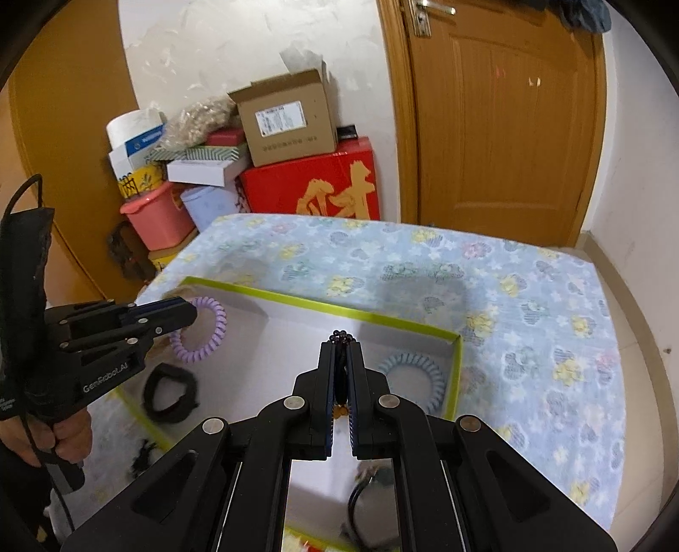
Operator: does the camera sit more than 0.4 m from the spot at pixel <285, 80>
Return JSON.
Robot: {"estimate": true}
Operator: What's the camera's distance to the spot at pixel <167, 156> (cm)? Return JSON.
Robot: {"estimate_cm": 58.4}
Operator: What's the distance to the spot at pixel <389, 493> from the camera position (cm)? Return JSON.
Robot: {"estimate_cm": 11.8}
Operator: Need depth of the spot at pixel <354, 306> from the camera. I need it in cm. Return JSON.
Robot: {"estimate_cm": 23.6}
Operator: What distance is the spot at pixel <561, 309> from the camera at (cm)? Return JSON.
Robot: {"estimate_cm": 18.3}
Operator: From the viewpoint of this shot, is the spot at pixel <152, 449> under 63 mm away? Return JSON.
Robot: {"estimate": false}
